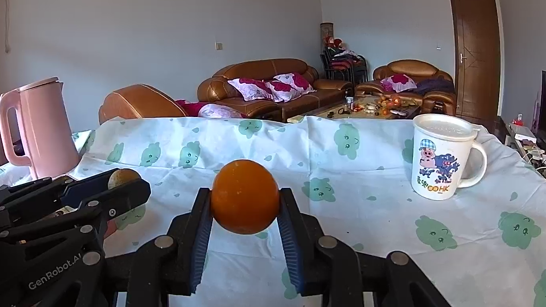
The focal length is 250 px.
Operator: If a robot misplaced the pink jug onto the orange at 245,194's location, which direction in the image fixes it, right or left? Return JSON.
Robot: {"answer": "left"}
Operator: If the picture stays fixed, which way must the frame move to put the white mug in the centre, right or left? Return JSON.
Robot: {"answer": "right"}
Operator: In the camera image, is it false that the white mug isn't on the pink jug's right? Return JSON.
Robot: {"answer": "yes"}
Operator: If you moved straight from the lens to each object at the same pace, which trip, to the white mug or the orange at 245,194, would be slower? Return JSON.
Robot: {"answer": "the white mug"}
